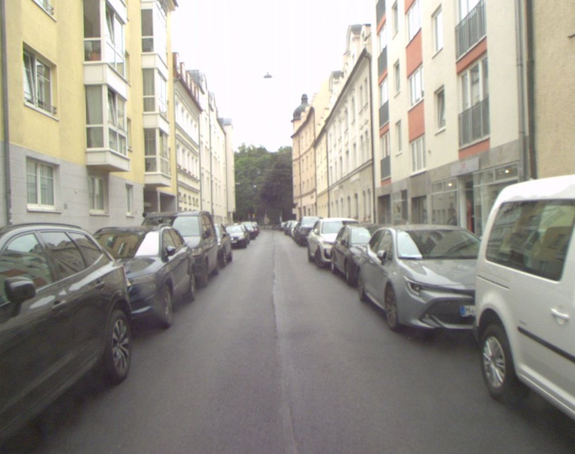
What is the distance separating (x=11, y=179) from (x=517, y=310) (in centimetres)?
1057

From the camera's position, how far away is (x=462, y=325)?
5.91 metres

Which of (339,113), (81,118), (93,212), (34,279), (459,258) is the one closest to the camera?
(34,279)

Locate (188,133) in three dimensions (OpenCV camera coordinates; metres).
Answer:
(-7.12, -6.63, 35.19)

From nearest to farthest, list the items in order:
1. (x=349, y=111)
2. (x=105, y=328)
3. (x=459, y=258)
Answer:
(x=105, y=328) < (x=459, y=258) < (x=349, y=111)

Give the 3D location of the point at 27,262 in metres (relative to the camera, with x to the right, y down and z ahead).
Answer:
(-2.07, 0.28, 3.87)

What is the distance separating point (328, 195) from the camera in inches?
2073

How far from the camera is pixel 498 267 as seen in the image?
4.40 m

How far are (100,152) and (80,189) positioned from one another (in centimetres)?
133

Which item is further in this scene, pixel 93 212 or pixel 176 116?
pixel 176 116

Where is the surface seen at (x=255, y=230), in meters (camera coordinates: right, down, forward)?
(-3.06, 0.29, 45.84)

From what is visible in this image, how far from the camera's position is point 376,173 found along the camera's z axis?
28355mm

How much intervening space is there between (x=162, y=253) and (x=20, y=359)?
16.7 ft

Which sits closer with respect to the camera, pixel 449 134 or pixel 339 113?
pixel 449 134

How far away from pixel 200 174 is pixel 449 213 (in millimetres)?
24819

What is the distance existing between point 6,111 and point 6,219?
238cm

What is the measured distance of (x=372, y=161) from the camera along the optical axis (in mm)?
28949

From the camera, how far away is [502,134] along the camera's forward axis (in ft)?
42.3

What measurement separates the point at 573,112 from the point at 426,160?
9017mm

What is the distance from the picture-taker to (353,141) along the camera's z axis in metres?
36.0

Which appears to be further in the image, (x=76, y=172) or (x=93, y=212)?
(x=93, y=212)

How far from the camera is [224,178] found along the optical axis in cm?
5846

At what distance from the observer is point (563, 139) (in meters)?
10.2
